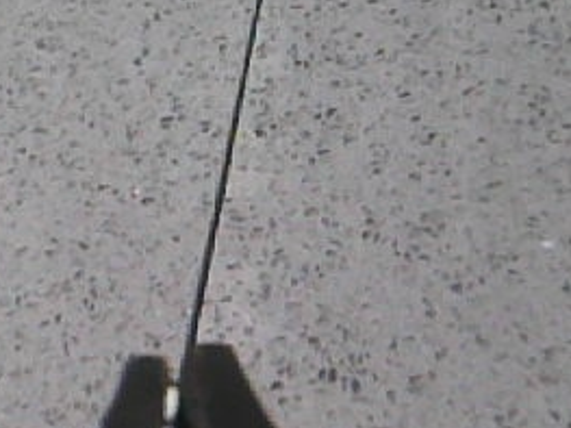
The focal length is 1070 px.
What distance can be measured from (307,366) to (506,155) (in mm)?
71

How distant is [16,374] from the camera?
22.9 cm

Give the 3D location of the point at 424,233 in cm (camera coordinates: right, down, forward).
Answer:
(3.1, 0.4, 24.5)

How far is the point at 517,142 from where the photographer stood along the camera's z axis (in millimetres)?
258

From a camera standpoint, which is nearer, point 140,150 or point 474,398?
point 474,398

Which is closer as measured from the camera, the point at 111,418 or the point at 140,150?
the point at 111,418

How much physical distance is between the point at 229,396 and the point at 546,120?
178 millimetres

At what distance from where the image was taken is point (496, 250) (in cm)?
24.2

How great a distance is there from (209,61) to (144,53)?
18 millimetres

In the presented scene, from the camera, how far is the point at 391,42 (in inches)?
10.95

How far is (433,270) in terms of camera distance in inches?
9.42

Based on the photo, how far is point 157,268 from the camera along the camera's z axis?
0.795 feet

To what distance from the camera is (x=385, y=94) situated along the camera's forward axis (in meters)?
0.268

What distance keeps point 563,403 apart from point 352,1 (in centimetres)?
12.0

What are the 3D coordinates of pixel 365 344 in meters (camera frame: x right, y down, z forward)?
(0.017, 0.027, 0.230)

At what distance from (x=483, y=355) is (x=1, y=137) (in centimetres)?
12.7

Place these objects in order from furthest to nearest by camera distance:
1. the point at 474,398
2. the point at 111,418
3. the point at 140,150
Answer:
1. the point at 140,150
2. the point at 474,398
3. the point at 111,418

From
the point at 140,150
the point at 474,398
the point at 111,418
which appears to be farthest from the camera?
the point at 140,150

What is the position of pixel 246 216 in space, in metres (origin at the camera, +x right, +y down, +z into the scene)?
(-0.009, 0.001, 0.249)

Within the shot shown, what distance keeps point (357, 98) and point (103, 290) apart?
0.262 feet

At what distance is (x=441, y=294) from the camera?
236 mm

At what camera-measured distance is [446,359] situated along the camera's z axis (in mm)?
227
